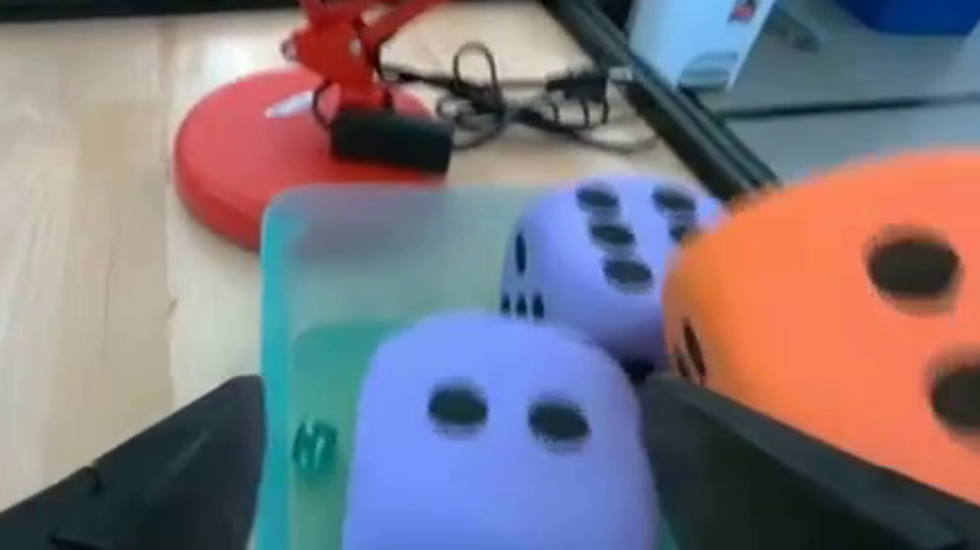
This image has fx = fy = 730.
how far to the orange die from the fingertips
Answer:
The orange die is 9.6 cm away.
